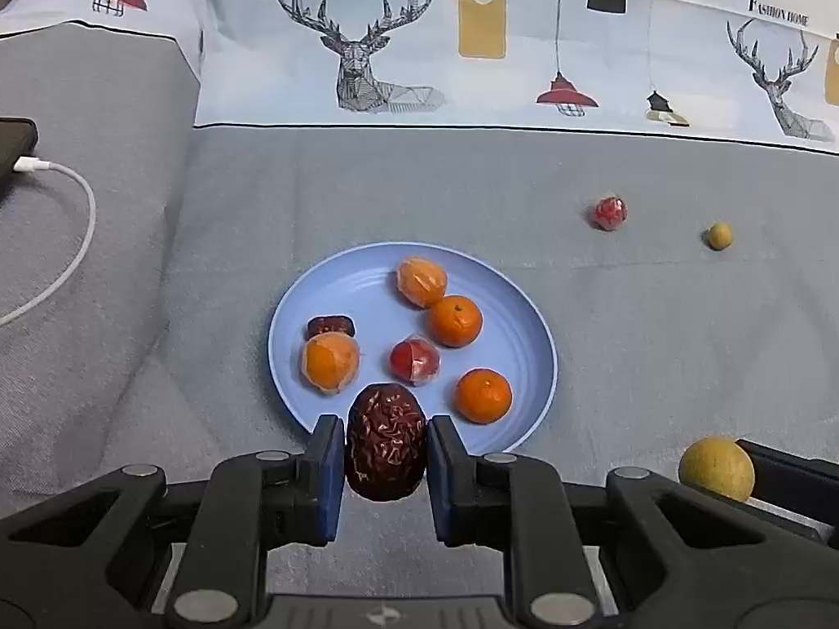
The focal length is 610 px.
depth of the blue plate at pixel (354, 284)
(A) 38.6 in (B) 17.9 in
(B) 17.9 in
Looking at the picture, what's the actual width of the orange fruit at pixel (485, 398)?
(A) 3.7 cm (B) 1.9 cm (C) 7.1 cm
(A) 3.7 cm
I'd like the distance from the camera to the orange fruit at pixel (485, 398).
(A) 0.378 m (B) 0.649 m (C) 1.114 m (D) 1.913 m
(A) 0.378 m
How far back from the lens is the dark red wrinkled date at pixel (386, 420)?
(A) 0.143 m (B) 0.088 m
(A) 0.143 m
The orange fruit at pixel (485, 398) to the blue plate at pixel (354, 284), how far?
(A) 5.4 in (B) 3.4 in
(A) 5.4 in
